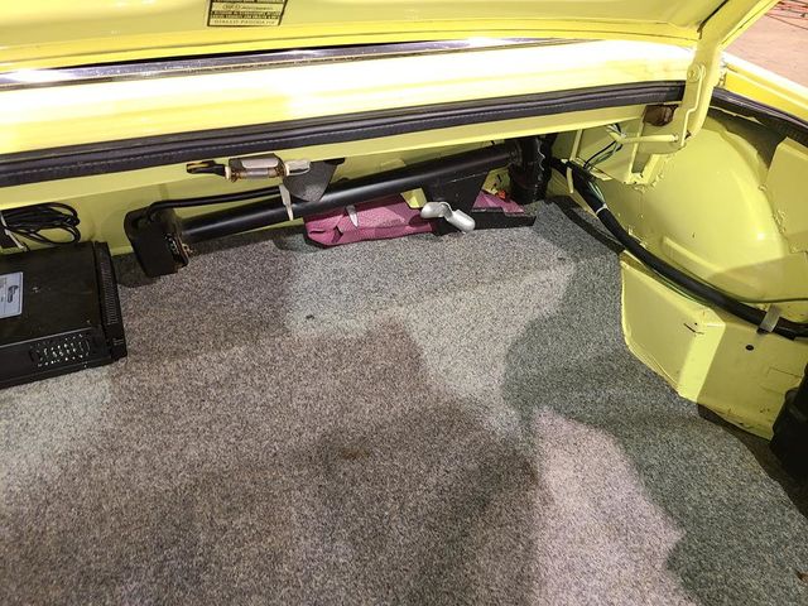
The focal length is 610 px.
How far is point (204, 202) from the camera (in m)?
0.847
